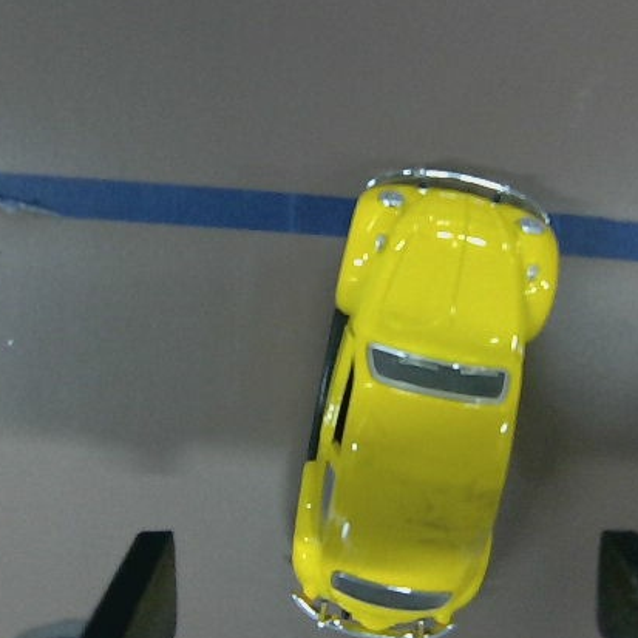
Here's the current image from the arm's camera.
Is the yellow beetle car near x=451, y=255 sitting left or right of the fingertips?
Right
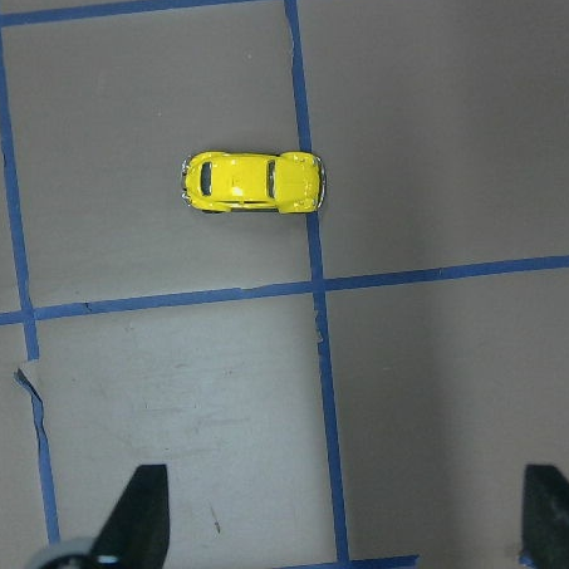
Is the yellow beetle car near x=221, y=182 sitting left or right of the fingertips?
Left
